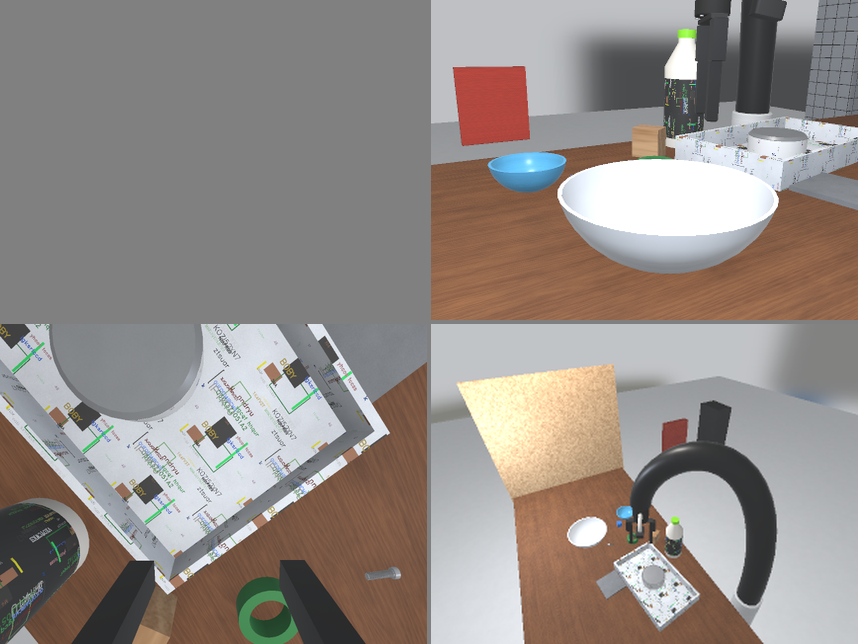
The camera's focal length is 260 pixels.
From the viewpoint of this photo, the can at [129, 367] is 14 cm away.
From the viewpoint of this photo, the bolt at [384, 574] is 21 cm away.
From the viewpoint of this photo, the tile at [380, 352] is 18 cm away.
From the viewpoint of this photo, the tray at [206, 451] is 19 cm away.
